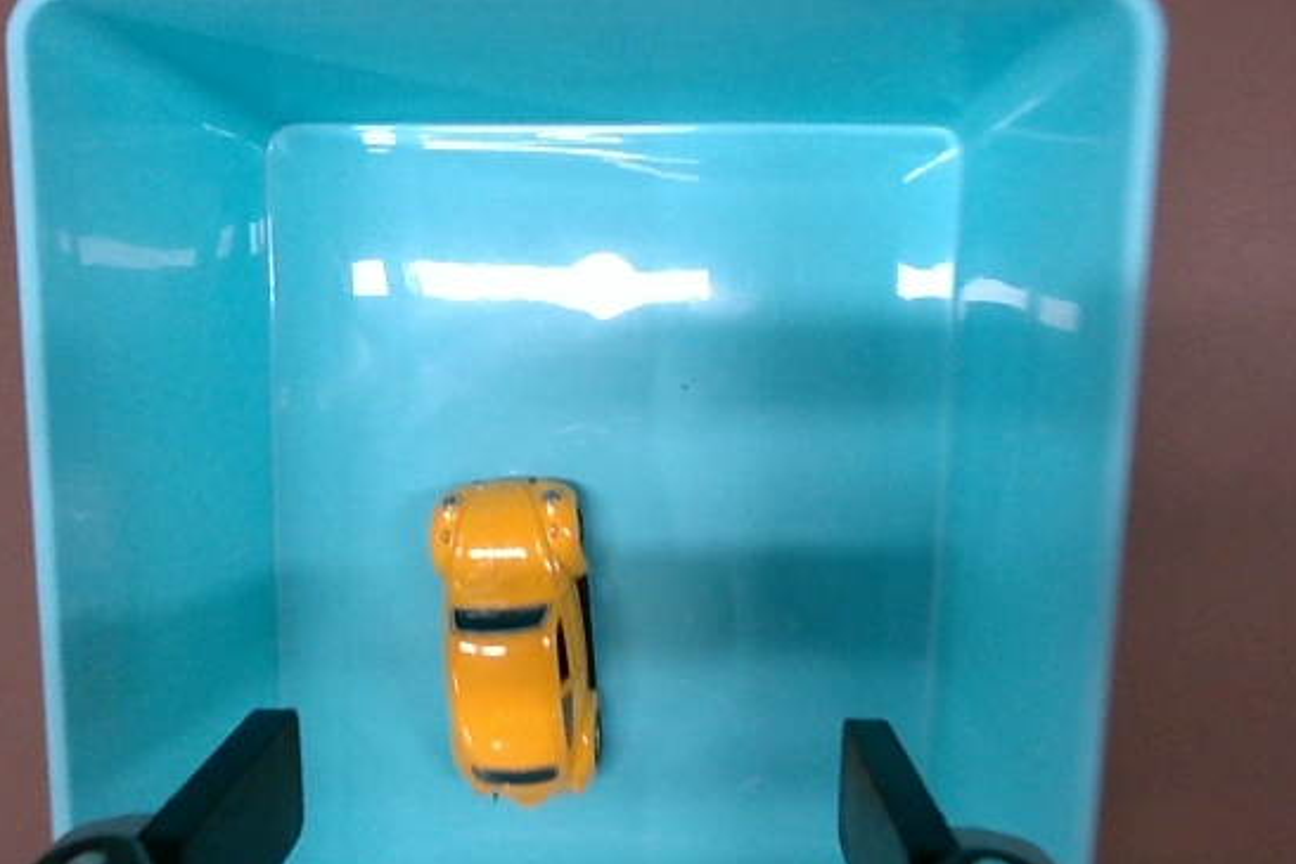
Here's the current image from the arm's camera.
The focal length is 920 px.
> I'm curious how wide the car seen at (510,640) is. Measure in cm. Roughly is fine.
5 centimeters
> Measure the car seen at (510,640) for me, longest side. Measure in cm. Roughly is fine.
10 centimeters
